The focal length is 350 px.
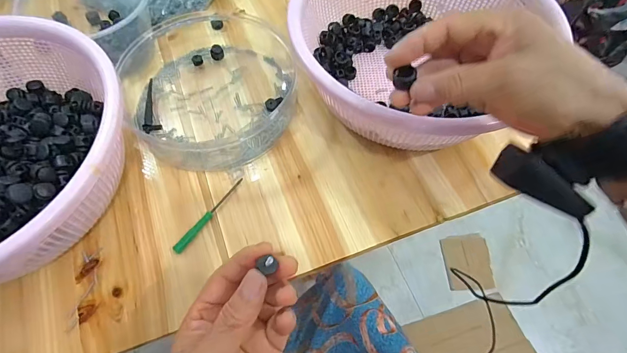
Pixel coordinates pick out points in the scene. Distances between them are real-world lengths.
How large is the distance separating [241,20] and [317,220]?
0.326 m

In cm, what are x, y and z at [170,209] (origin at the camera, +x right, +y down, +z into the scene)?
(-15.1, 3.5, 37.1)

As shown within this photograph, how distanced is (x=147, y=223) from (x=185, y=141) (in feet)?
0.329

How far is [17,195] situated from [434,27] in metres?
0.348

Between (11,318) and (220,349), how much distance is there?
248mm

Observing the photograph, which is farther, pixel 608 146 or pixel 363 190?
pixel 363 190

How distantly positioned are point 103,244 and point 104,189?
65 mm

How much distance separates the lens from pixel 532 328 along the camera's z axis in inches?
43.58

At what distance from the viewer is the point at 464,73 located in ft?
0.740

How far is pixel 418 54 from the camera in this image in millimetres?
240

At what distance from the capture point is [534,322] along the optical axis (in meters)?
1.105

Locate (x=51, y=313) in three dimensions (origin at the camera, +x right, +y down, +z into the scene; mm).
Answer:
(-240, 126, 322)

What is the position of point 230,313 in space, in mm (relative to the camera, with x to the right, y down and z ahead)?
(-52, 85, 220)

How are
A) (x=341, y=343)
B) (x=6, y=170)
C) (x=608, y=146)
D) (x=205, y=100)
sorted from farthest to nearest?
(x=341, y=343) > (x=205, y=100) > (x=6, y=170) > (x=608, y=146)

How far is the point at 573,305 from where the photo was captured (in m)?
1.075

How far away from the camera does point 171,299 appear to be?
330 millimetres

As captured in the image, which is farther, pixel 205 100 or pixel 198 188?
pixel 205 100

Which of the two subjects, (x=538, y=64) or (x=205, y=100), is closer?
(x=538, y=64)

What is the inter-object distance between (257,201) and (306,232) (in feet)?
0.202

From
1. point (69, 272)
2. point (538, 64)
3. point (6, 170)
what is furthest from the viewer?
point (69, 272)

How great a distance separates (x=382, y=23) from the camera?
484mm

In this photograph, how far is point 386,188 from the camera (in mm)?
380

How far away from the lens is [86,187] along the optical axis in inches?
10.61
